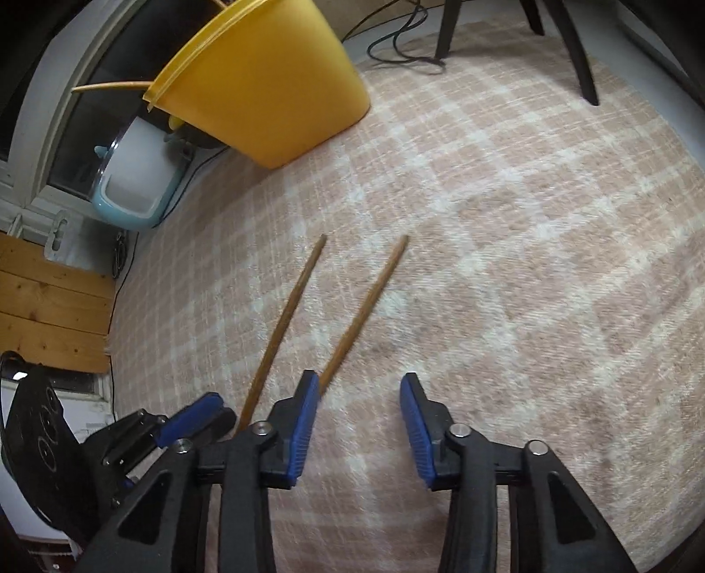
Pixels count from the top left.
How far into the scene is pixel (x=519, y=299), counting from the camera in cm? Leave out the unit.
11.6
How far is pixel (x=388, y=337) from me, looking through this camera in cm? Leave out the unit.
14.5
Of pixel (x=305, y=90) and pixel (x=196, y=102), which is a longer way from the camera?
pixel (x=305, y=90)
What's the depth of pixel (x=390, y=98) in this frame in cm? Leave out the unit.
17.9
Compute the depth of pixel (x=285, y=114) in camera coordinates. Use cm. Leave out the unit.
16.1
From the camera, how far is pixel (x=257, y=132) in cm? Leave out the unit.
17.1
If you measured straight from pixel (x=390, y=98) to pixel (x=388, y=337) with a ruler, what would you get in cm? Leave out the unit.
19.5
